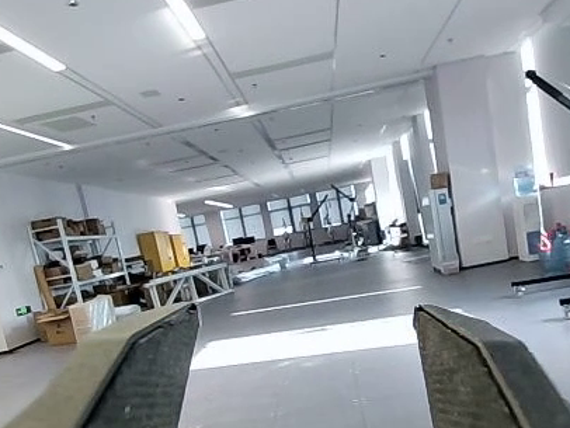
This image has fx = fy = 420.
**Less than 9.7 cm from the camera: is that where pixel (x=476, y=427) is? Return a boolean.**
true

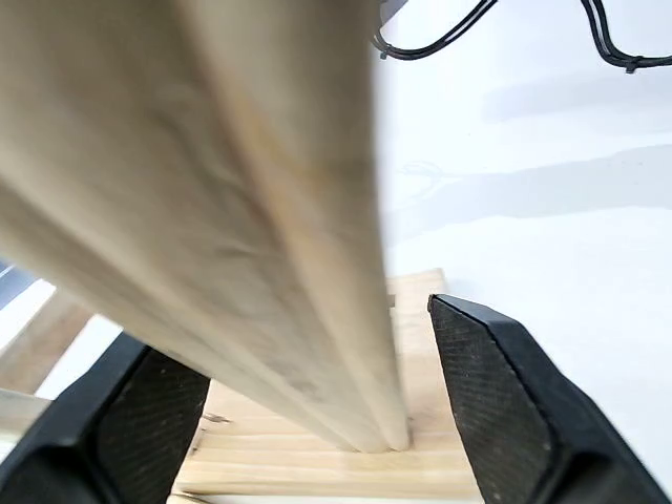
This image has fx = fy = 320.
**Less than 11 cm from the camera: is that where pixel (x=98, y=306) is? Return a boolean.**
true

